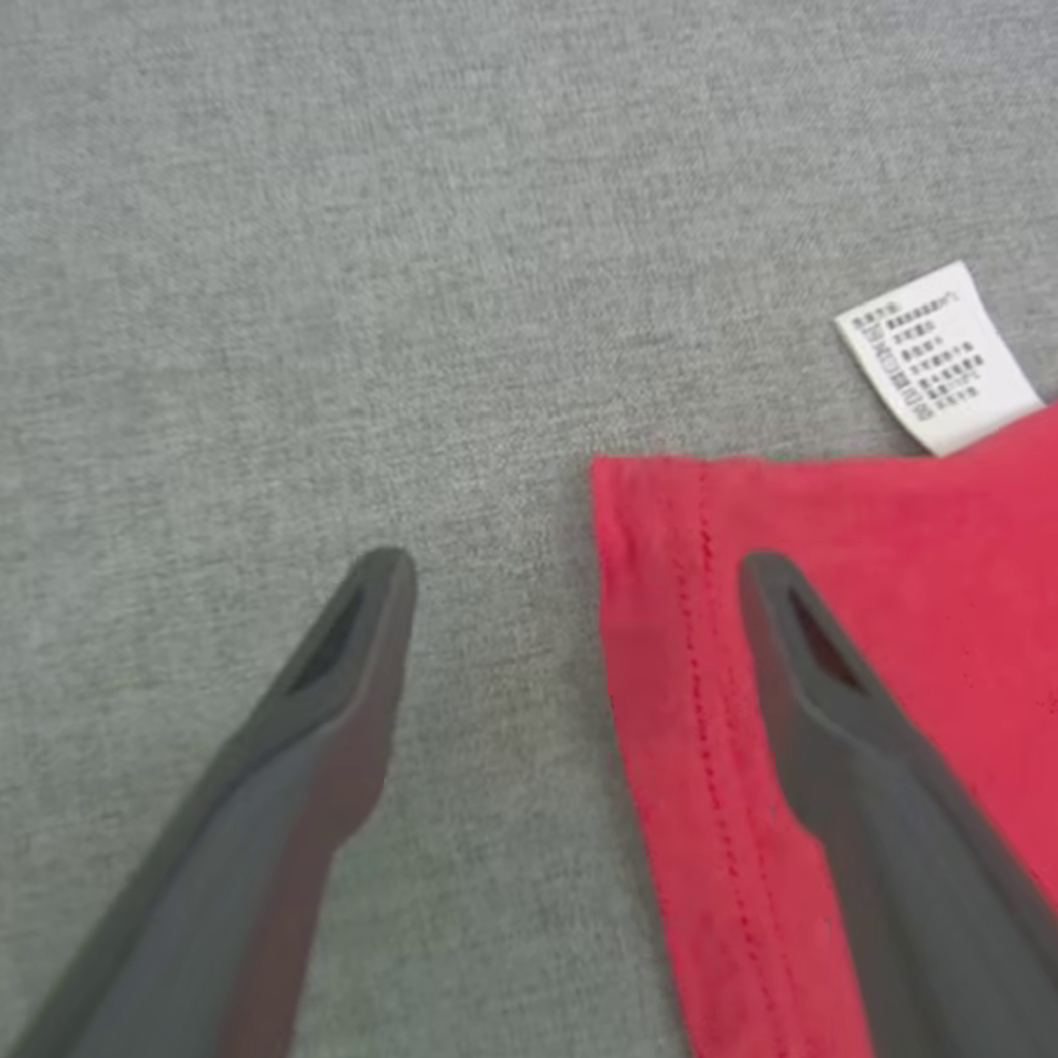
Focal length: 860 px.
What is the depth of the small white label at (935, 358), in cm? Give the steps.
Physical size ≈ 2.8 cm
Opposite edges: (897, 289), (979, 435)
Size in the image = √((979 - 897)² + (435 - 289)²) = 167 px
Distance = focal length × physical size / size in the image = 860 × 2.8 / 167 = 14.4 cm
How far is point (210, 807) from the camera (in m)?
0.067
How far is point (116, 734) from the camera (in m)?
0.121
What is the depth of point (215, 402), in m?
0.130
